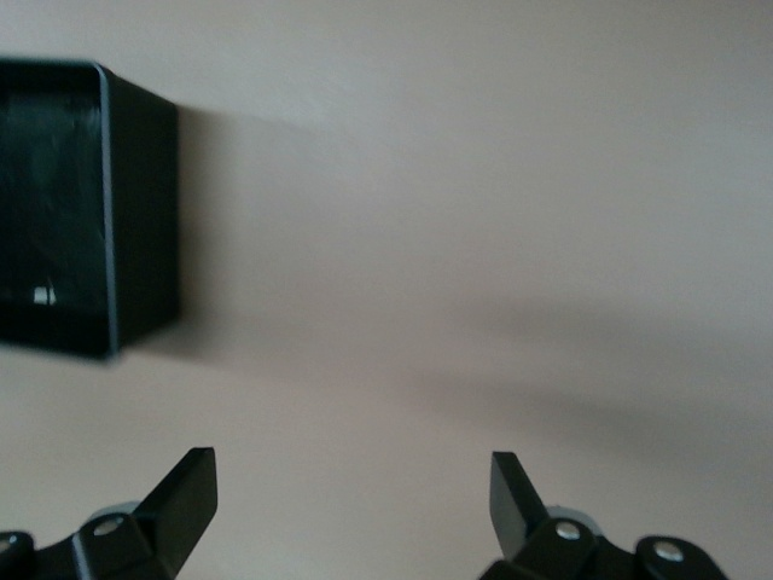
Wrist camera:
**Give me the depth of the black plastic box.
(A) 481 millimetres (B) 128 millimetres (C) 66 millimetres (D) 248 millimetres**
A

